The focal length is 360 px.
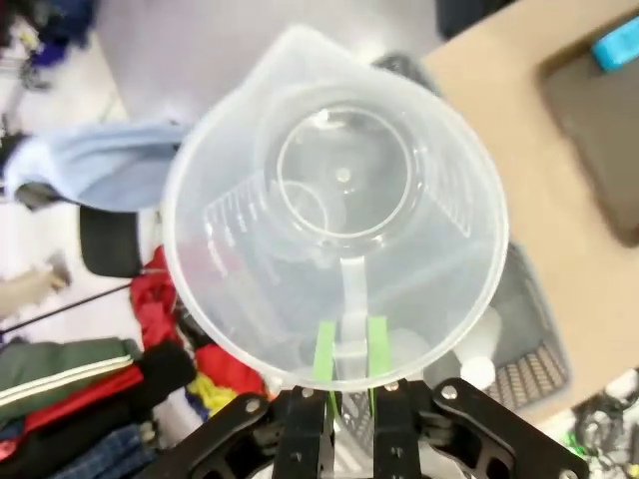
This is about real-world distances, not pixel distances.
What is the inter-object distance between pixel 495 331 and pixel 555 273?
12.8 cm

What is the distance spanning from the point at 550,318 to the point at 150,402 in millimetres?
1332

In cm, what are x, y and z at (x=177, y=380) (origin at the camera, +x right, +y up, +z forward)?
(-61.0, -56.9, 136.6)

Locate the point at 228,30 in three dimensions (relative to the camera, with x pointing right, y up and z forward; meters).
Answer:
(-0.452, 1.026, 1.484)

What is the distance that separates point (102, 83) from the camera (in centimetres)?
181.2

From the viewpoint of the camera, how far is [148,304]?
5.177 ft

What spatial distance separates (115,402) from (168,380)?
31.1 cm

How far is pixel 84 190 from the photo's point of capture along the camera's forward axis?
1086mm

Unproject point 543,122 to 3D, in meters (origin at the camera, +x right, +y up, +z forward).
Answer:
(0.299, 0.167, 0.409)

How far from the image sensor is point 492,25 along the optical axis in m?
0.401

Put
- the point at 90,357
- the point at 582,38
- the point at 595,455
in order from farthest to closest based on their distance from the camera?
the point at 90,357
the point at 595,455
the point at 582,38

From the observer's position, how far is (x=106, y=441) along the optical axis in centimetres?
87.4

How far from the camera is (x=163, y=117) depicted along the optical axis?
167.8 cm

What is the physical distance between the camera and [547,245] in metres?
0.442

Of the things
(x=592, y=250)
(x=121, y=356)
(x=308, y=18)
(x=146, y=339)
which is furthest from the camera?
(x=146, y=339)

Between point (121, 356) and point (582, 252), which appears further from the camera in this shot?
point (121, 356)

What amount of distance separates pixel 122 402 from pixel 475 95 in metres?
1.295

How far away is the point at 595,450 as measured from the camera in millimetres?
529

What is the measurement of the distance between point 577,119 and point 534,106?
6.6 centimetres

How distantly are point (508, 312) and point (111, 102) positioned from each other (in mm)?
2251

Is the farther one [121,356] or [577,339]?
[121,356]

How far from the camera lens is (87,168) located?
107.8cm
